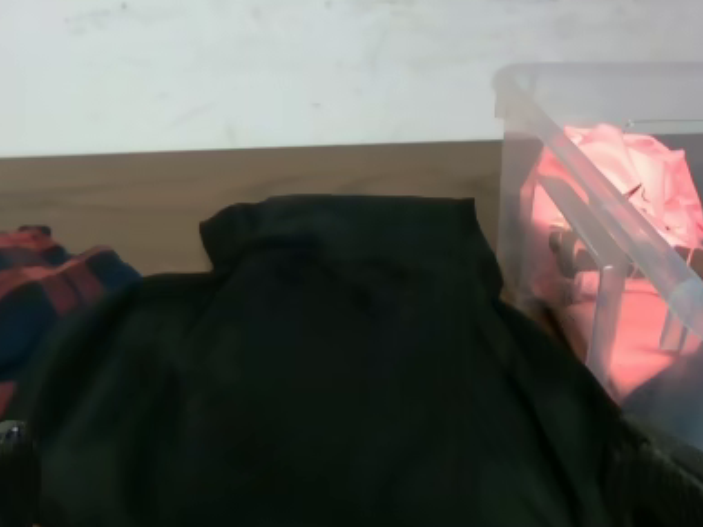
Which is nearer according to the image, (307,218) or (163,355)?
(163,355)

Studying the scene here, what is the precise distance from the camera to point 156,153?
58.8 centimetres

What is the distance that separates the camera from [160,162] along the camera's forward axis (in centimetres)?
57.2

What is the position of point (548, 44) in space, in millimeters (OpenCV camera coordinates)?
(190, -214, 581)

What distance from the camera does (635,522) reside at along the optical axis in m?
0.084

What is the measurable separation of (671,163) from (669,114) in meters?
0.039

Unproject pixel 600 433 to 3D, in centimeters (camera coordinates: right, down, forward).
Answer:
(11.1, 7.6, 27.5)

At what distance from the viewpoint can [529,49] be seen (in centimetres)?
58.1

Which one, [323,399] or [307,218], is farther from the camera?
[307,218]

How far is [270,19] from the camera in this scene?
534mm

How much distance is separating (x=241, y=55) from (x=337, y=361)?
0.368m

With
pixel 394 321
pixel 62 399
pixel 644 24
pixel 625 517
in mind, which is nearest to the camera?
pixel 625 517

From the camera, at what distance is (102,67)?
0.538 metres

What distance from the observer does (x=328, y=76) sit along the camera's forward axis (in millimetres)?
572

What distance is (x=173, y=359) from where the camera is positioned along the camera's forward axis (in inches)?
10.69

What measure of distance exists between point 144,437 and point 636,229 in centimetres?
20.8

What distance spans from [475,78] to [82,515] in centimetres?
51.7

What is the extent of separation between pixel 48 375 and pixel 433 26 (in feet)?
1.516

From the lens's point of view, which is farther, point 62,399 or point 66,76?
point 66,76

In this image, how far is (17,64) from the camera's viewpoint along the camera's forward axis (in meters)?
0.526

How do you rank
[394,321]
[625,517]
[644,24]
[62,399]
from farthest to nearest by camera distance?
[644,24]
[394,321]
[62,399]
[625,517]

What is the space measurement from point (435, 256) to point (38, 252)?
0.254 metres

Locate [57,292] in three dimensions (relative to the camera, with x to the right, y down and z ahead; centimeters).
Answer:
(-15.7, 1.6, 30.2)
